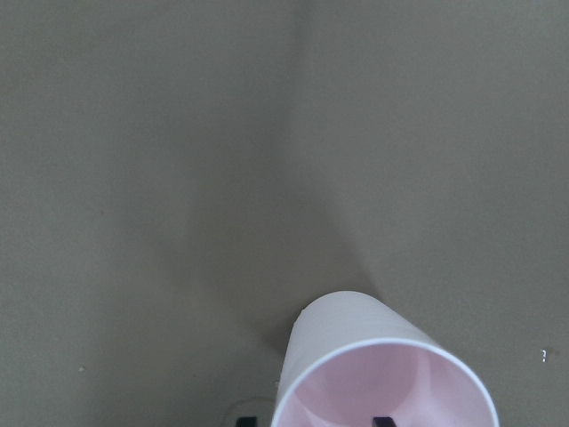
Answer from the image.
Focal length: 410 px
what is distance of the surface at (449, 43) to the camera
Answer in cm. 19.9 centimeters
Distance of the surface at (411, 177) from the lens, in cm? 20.8 centimeters
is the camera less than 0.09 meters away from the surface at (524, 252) no
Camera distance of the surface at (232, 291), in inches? 8.4 inches
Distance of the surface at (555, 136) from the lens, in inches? 8.1 inches
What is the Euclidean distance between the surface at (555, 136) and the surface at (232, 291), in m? 0.180 meters
